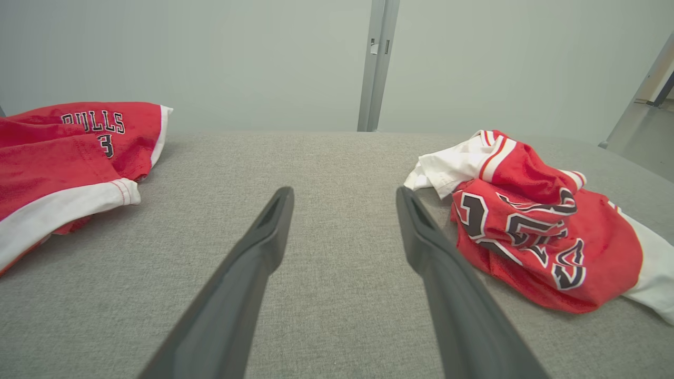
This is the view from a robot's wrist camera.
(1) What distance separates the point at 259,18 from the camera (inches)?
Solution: 24 in
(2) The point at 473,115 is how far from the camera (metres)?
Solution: 0.84 m
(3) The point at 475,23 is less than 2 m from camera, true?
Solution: Yes
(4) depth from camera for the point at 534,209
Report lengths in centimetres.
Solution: 20 cm
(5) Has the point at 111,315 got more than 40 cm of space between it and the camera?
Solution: No
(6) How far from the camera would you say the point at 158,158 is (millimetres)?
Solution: 345 mm
